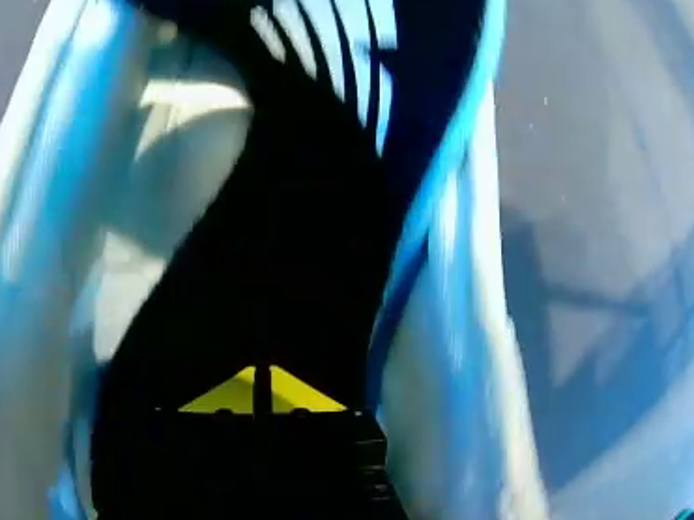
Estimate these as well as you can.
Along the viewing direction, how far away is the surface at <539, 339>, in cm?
The surface at <539, 339> sits about 16.6 cm away.
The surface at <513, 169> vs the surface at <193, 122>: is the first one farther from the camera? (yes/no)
Yes.
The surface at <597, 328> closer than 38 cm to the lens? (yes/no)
Yes.
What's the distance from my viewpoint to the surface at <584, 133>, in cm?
The camera is 16.8 cm from the surface at <584, 133>.
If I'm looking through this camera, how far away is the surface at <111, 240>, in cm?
12.7 cm.
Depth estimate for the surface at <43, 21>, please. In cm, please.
About 10.5 cm from the camera.
